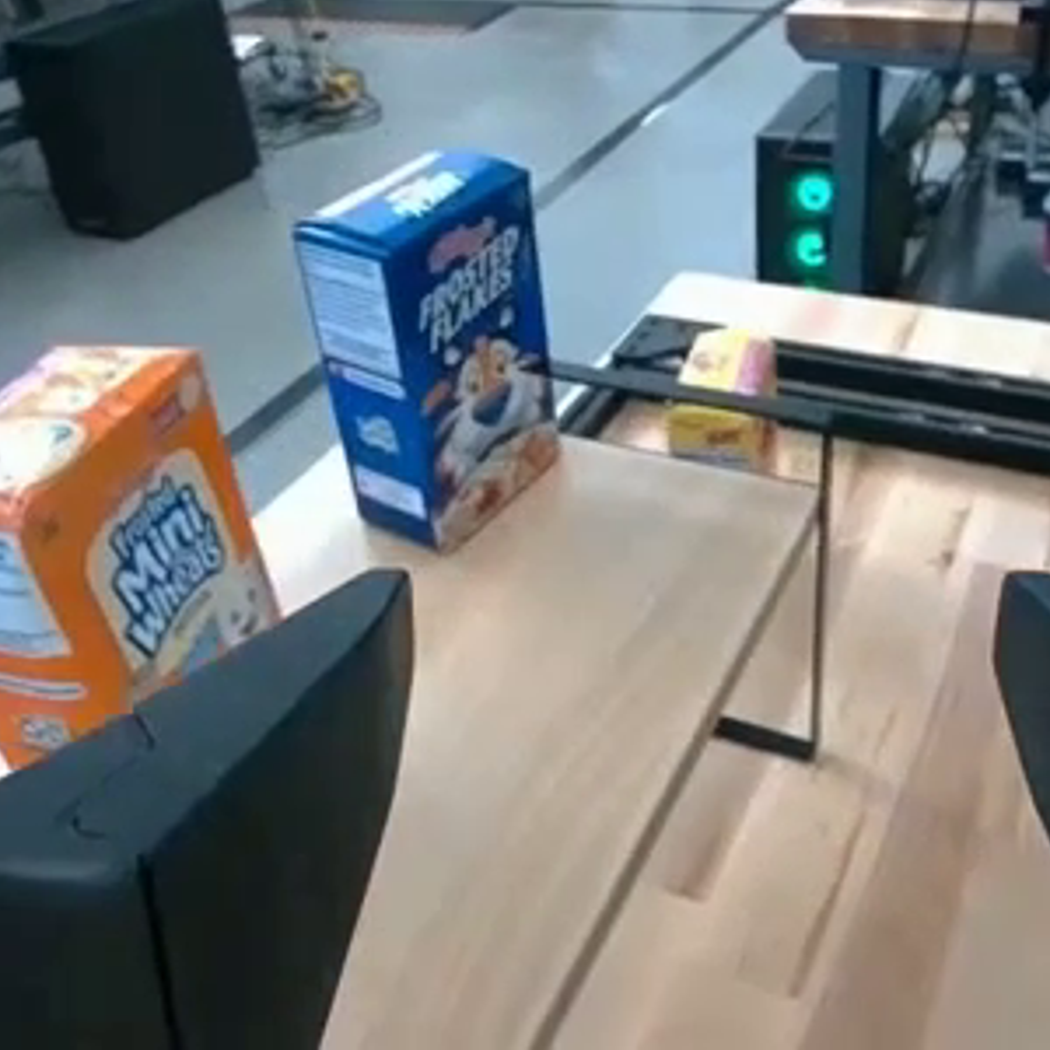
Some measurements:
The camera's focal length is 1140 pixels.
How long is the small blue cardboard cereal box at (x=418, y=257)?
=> 13.1 cm
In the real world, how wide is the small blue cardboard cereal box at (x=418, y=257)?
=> 8.0 cm
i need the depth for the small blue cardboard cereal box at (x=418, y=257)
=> 35.1 cm
